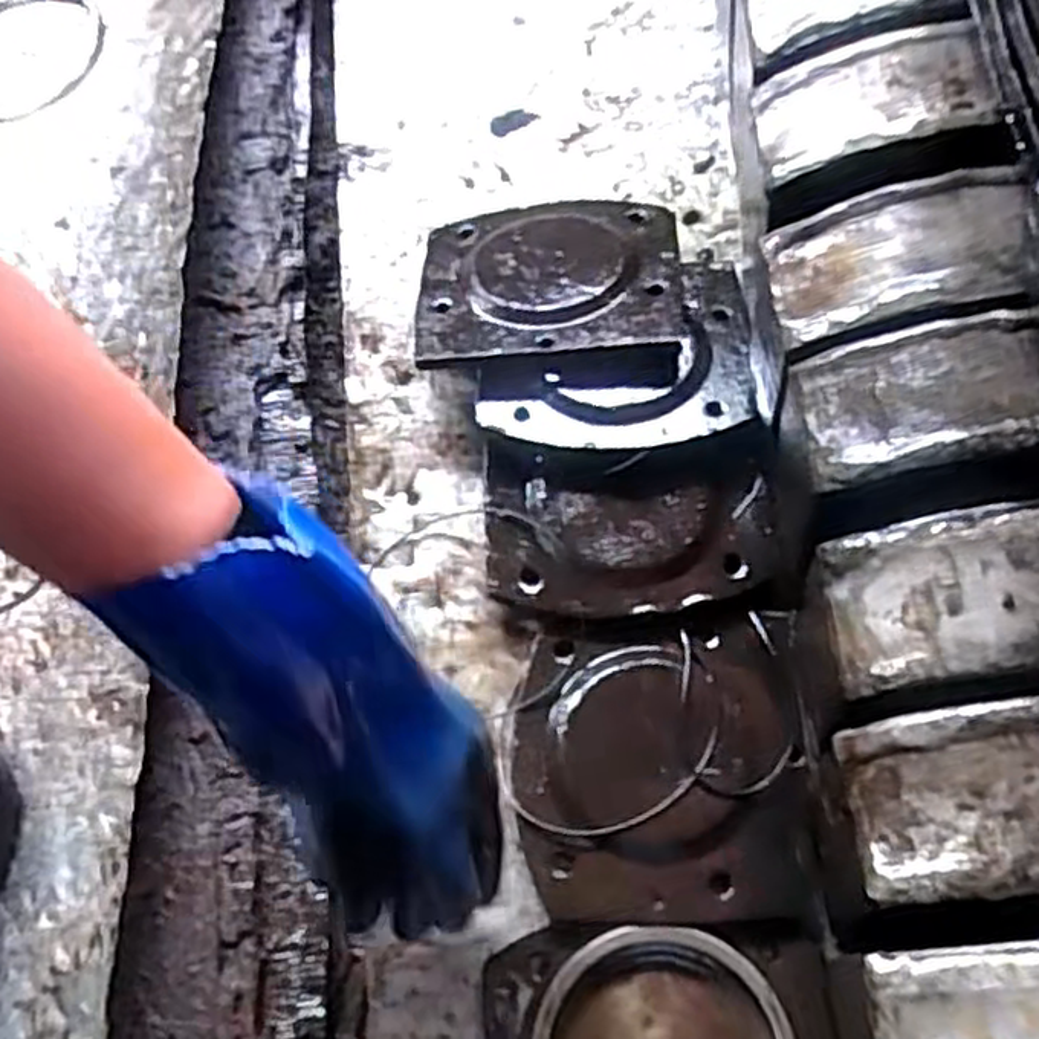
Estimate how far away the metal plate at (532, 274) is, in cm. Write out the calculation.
Endpoints: (418, 295), (680, 271)
True size ≈ 16.1 cm
Apparent size = √((680 − 418)² + (295 − 271)²) = 263 px
Focal length ≈ 1030 px
Depth = focal length × true size / apparent size = 1030 × 16.1 / 263 = 63.1 cm
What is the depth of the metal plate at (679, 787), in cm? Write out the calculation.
Endpoints: (679, 628), (679, 924)
True size ≈ 14.8 cm
Apparent size = 924 − 628 = 296 px
Depth = focal length × true size / apparent size = 1030 × 14.8 / 296 = 51.5 cm
